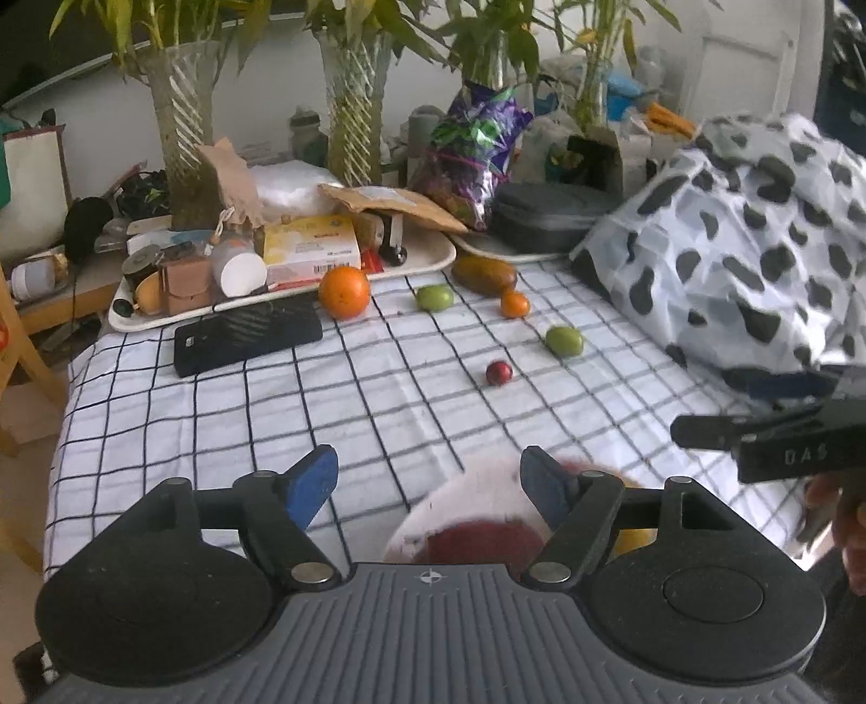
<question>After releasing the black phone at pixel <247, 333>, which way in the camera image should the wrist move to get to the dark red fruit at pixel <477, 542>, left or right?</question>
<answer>right</answer>
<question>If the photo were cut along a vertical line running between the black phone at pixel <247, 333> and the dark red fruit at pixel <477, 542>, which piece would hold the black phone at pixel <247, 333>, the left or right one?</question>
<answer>left</answer>
